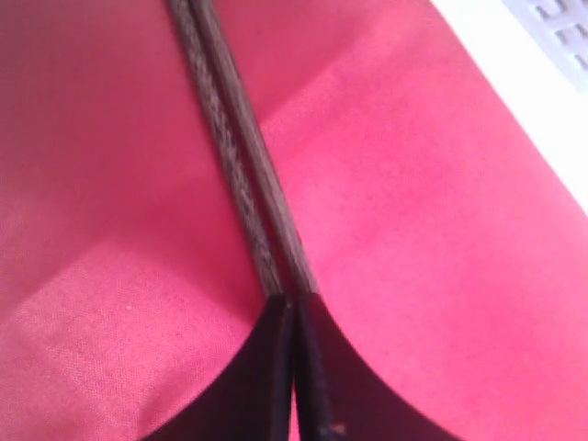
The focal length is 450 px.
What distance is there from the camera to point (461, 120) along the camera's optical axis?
0.405 ft

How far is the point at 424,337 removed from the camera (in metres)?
0.127

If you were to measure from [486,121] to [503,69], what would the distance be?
1.6cm

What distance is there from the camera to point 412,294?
0.126 metres

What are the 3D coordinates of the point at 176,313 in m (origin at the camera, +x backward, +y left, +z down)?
(-0.122, 0.031, 0.030)

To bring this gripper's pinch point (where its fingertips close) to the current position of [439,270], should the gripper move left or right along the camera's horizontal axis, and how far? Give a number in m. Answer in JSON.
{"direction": "right", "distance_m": 0.041}

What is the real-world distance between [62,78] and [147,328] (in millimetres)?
68

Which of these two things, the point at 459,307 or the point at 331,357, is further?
the point at 459,307

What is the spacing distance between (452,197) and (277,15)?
67mm

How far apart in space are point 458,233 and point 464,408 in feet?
0.165

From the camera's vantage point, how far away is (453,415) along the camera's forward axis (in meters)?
0.130

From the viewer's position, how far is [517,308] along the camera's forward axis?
0.128 metres

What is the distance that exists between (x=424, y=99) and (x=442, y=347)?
6.9cm

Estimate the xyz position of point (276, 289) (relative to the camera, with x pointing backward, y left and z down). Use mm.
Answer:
(-114, 4, 22)

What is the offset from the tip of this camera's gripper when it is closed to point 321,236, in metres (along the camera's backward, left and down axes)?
(-0.002, -0.008, -0.023)

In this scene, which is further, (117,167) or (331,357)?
(117,167)

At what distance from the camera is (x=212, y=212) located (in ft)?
0.382

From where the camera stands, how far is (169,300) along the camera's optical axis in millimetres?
121

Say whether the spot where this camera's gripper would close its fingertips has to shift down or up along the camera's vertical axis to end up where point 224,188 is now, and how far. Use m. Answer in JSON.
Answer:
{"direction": "up", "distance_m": 0.036}

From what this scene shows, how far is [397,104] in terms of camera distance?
122 mm

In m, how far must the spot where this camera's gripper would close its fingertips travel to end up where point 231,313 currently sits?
0.016

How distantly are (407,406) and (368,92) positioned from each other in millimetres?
78

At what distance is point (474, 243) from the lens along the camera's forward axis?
0.125 m

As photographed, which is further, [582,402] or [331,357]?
[582,402]

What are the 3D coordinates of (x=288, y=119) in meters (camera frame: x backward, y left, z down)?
(-0.115, 0.001, -0.021)
